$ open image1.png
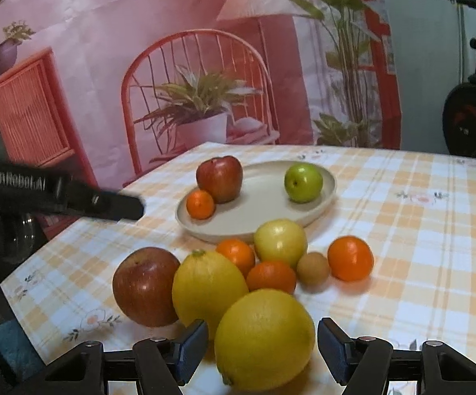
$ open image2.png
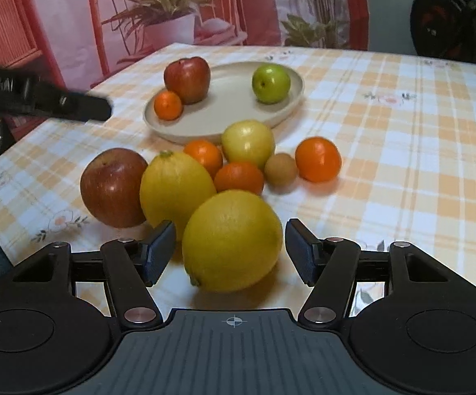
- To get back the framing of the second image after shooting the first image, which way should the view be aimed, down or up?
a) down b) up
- a
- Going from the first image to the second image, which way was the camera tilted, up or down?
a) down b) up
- a
